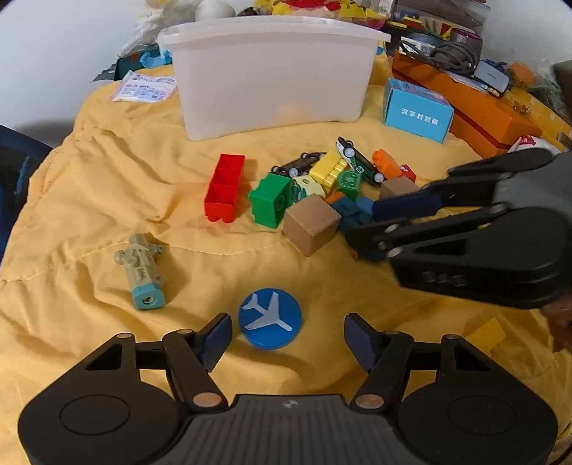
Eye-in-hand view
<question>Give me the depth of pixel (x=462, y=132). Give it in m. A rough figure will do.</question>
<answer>Approximately 0.35 m.</answer>
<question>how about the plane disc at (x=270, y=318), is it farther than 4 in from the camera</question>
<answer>Yep</answer>
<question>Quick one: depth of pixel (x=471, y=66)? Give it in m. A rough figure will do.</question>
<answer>It's about 0.33 m away.</answer>
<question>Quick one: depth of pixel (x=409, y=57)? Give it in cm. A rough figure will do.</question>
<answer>It's about 42 cm away.</answer>
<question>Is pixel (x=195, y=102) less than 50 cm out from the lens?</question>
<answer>Yep</answer>
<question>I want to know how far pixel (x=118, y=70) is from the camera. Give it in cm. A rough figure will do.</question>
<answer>Approximately 42 cm.</answer>
